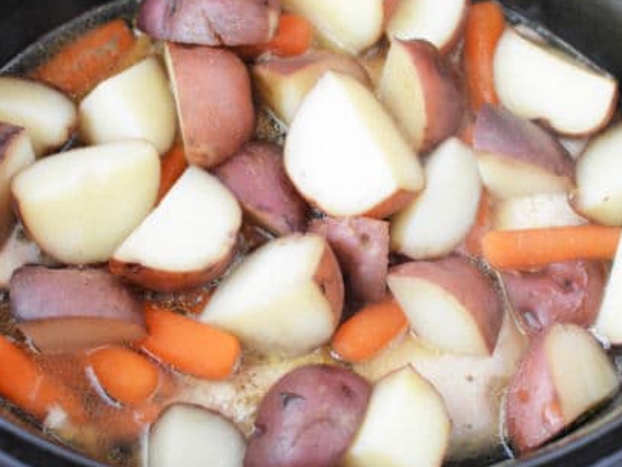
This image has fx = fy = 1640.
Operator: The potato skin located at <211, 5> is how far from the orange carrot piece located at <549, 245>? No need to be exact. Tell me briefly.
Robot: Roughly 5 inches.
